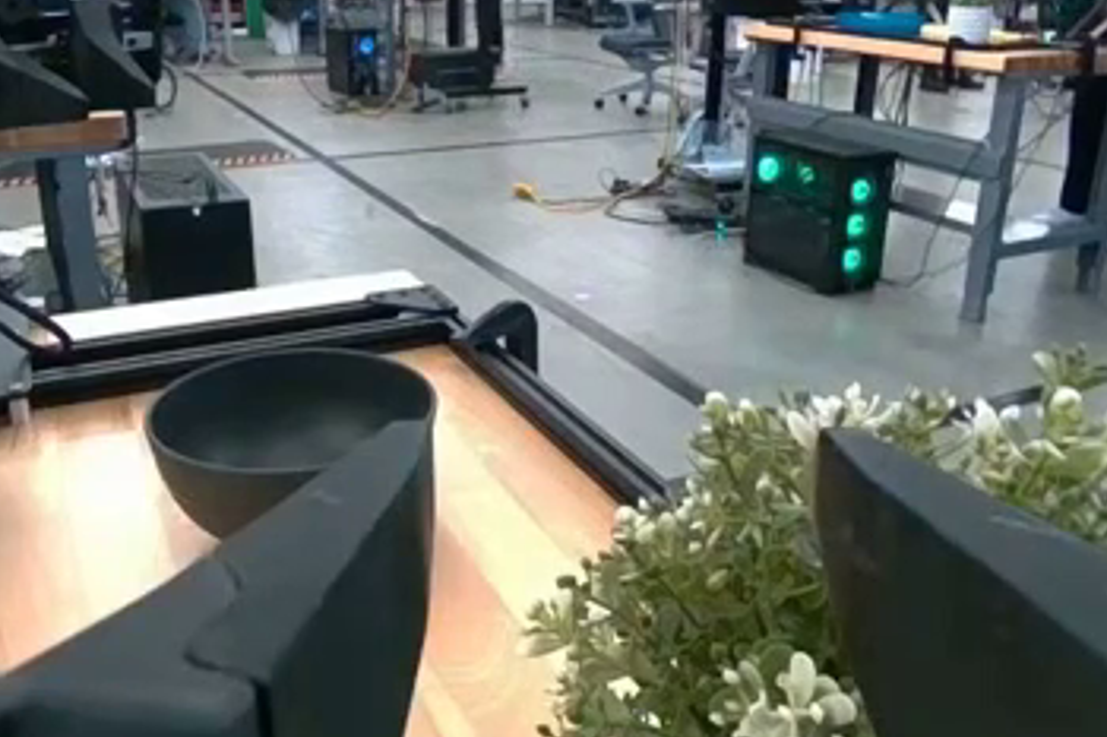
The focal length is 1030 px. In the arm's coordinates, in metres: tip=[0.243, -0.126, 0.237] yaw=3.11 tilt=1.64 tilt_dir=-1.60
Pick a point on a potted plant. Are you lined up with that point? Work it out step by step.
Potted plant: pixel (779, 665)
Spot straight below the gripper: below the image
Error right in the image ~ 0.039 m
Error up in the image ~ 0.069 m
Image right, in the arm's axes = (cos(yaw), sin(yaw)) = (cos(3.11), sin(3.11)) = (-1.000, 0.032)
Image up, in the arm's axes = (-sin(yaw), cos(yaw)) = (-0.032, -1.000)
Move = error right * image right + error up * image up = 0.039 * (-1.000, 0.032) + 0.069 * (-0.032, -1.000) = (-0.041, -0.068) m
Goal = tip + move = (0.243, -0.126) + (-0.041, -0.068) = (0.202, -0.194) m
Distance to move = sqrt((-0.041)**2 + (-0.068)**2) = 0.079 m
Lined up (within 0.02 m)? 0.079 >= 0.02, so no
